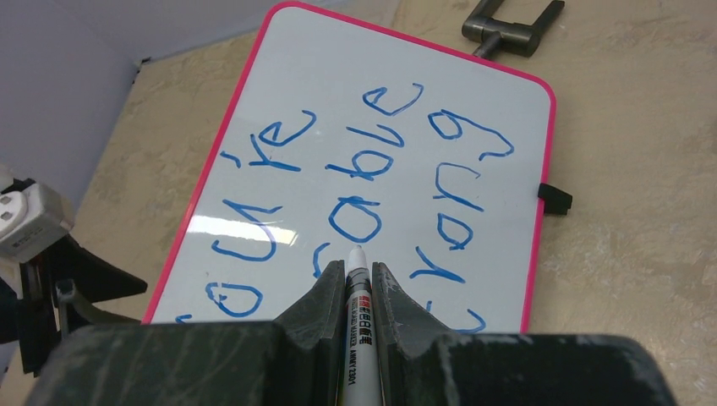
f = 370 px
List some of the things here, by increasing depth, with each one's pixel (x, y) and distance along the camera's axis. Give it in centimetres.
1. whiteboard with pink border: [337, 133]; 30.7 cm
2. black clip: [557, 201]; 31.6 cm
3. black clip: [522, 40]; 39.4 cm

